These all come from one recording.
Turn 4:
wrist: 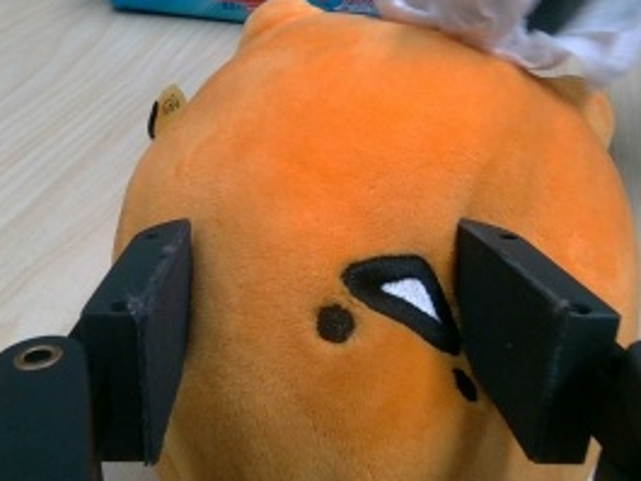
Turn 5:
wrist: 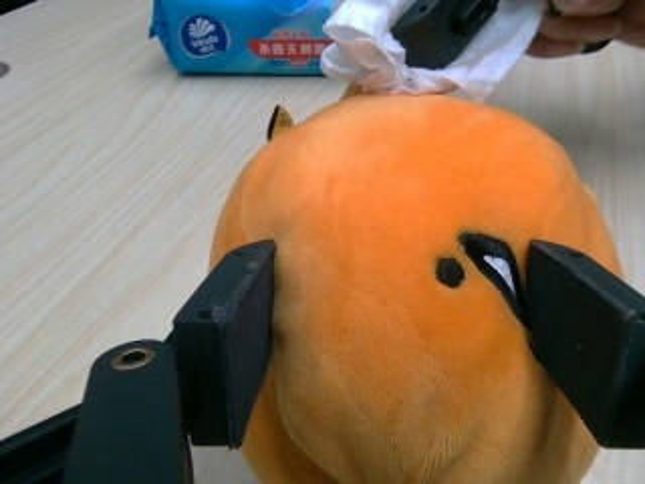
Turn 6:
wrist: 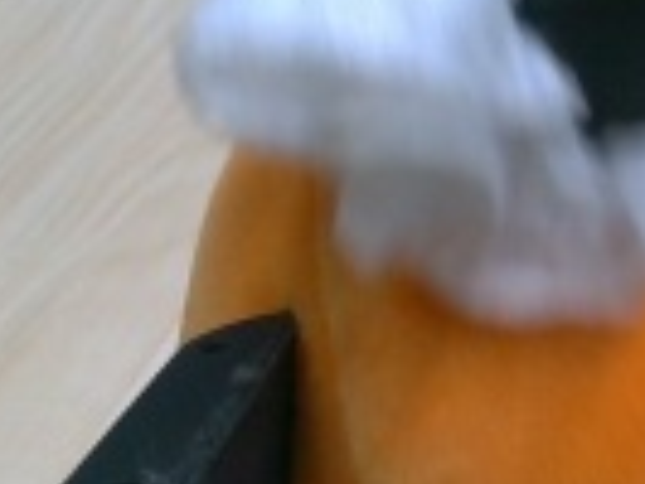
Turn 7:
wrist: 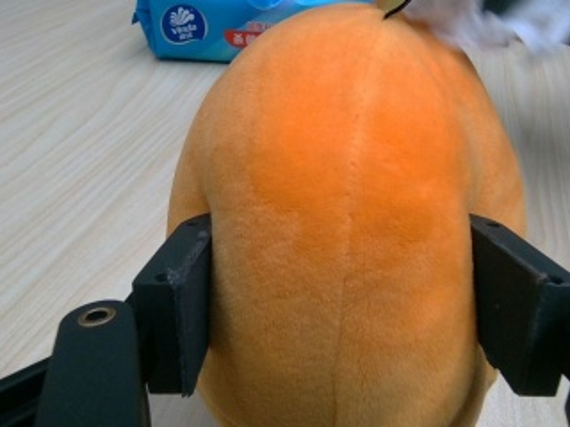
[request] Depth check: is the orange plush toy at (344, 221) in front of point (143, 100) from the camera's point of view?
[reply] Yep.
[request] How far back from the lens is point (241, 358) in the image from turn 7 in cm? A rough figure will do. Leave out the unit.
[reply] 7
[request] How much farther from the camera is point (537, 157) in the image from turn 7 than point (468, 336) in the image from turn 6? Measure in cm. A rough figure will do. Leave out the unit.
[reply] 16
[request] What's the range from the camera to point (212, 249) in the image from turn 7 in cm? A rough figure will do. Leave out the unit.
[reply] 8
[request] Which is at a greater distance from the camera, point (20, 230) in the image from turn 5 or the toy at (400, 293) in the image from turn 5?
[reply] point (20, 230) in the image from turn 5
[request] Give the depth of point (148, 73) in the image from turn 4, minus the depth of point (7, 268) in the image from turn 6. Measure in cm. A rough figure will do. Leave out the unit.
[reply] 4
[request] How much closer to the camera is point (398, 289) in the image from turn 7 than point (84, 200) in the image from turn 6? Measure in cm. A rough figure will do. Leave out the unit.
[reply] 19
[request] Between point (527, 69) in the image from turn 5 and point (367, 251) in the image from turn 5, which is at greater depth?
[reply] point (527, 69) in the image from turn 5
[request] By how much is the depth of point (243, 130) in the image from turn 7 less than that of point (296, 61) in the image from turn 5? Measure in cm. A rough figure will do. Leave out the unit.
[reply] 24
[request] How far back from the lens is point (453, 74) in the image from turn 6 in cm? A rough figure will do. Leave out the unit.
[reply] 6
